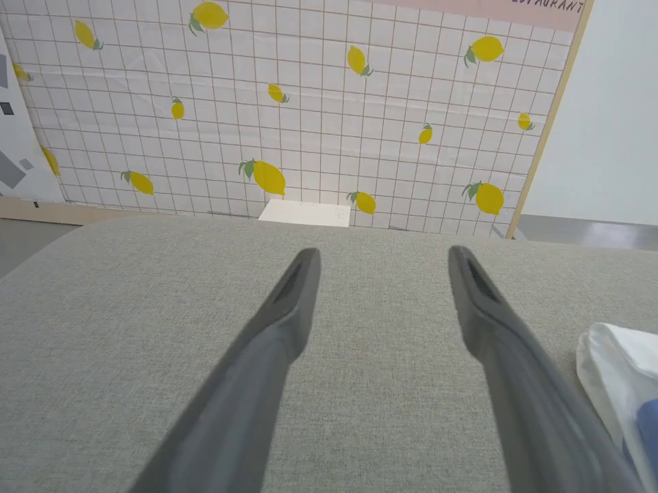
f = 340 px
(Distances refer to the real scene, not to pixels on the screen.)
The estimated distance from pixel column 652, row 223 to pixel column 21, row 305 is 62.4 inches.
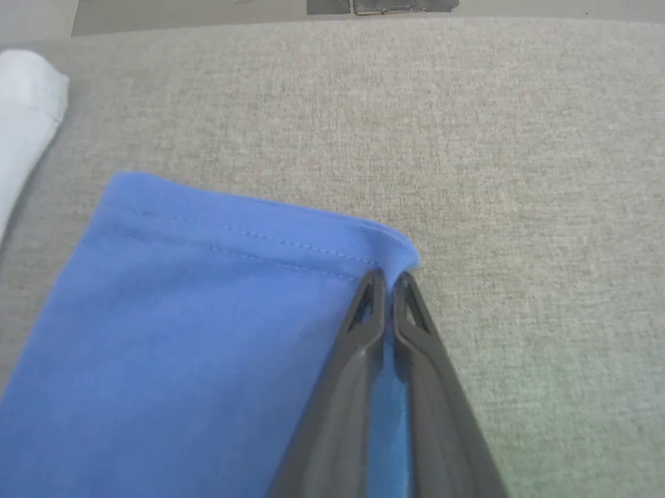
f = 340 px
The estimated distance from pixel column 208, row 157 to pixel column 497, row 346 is 4.3 inches.
